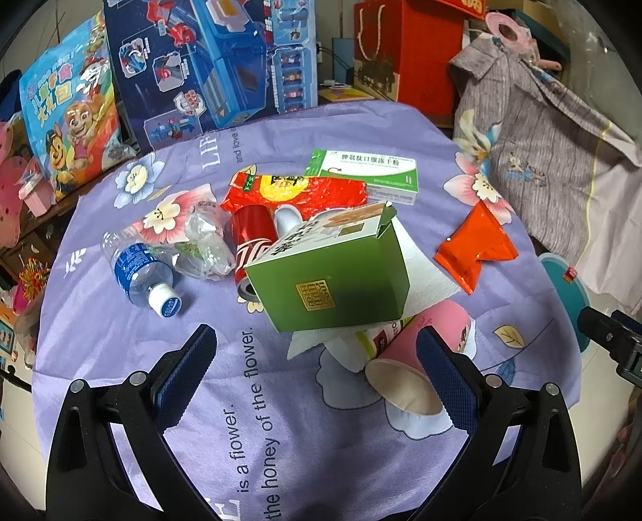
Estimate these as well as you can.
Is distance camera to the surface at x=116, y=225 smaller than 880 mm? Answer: yes
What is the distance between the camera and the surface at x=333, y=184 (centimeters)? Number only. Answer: 31.7
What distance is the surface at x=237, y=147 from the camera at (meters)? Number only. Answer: 0.423
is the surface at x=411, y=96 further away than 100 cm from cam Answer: no
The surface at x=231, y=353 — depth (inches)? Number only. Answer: 8.4
